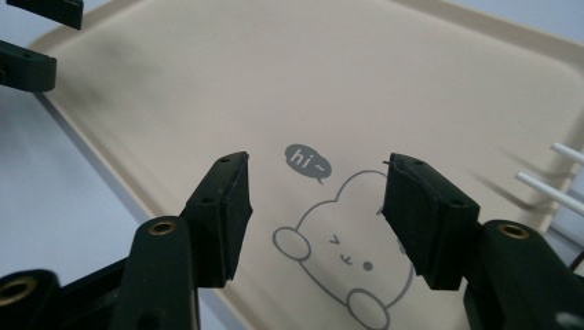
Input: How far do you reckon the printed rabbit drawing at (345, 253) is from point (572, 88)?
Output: I get 7.3 inches.
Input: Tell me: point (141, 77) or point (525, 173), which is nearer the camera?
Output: Point (525, 173) is closer.
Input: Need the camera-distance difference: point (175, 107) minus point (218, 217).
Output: By about 5.6 inches.
